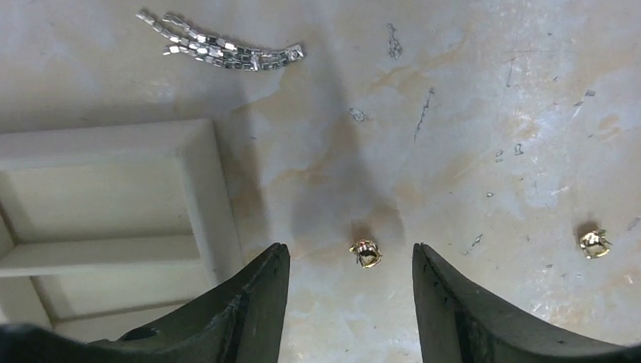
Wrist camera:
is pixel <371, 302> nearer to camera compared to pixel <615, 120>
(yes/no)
No

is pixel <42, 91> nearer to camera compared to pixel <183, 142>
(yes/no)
No

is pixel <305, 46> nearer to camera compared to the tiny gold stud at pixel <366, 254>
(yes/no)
Yes

